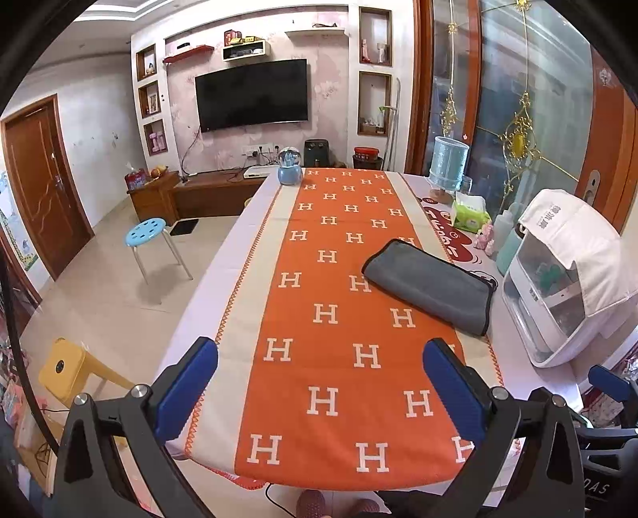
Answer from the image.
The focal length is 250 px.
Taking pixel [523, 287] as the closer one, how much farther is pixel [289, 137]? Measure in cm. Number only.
176.5

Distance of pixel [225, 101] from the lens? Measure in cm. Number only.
182.7

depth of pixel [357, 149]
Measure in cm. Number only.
185.4

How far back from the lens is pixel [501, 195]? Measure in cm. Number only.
69.4

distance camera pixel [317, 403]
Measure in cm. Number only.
33.2

